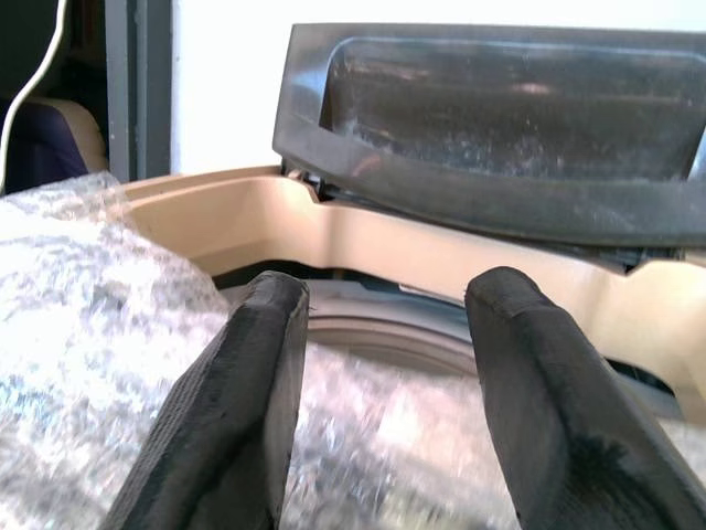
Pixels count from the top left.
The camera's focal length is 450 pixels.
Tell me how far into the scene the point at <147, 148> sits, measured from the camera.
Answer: 30 in.
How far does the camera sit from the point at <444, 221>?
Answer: 16 in.
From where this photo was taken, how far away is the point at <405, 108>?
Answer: 17 in.
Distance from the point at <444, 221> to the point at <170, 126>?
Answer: 23 in.
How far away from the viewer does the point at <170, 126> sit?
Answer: 31 in.
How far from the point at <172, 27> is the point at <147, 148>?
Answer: 8 in.
